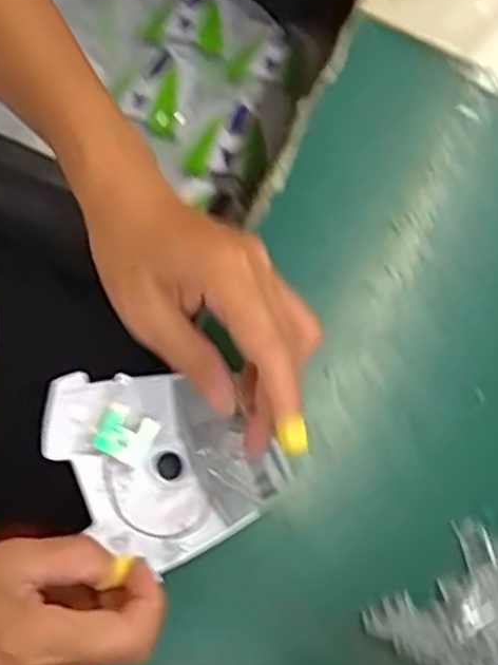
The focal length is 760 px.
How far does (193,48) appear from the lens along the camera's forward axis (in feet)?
2.89

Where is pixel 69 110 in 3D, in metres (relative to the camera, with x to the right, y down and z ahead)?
(-0.086, -0.102, 0.372)

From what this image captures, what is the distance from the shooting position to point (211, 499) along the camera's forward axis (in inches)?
14.52

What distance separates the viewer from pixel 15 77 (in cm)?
38.8

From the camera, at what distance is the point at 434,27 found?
1.661ft

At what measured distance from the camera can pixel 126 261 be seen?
0.34 meters

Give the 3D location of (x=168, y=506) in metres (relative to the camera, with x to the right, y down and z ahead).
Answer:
(-0.041, 0.088, 0.369)

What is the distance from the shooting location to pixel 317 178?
0.72 metres

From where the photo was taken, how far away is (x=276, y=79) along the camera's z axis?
885 millimetres

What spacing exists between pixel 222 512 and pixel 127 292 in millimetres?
116

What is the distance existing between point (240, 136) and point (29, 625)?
643 mm

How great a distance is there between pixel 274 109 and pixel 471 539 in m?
0.59

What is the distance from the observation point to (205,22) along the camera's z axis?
90.0 centimetres

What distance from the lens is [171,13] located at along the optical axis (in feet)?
2.93

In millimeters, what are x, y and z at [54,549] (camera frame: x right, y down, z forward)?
(-85, 94, 312)
